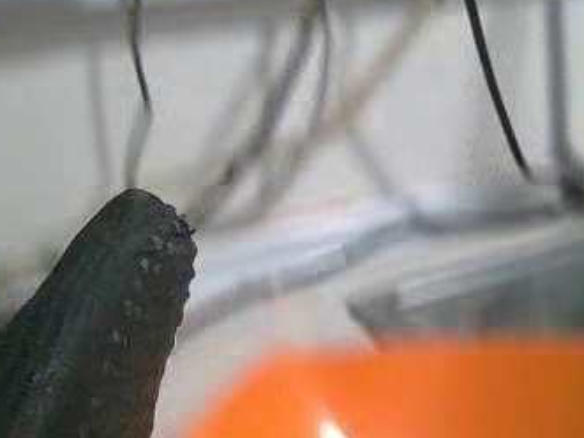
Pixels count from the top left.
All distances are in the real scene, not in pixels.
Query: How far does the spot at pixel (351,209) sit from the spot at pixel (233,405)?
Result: around 28.6 centimetres
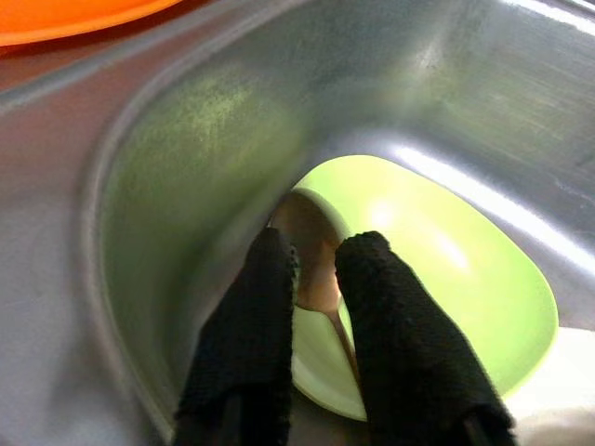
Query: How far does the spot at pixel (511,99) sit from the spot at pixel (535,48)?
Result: around 3.9 centimetres
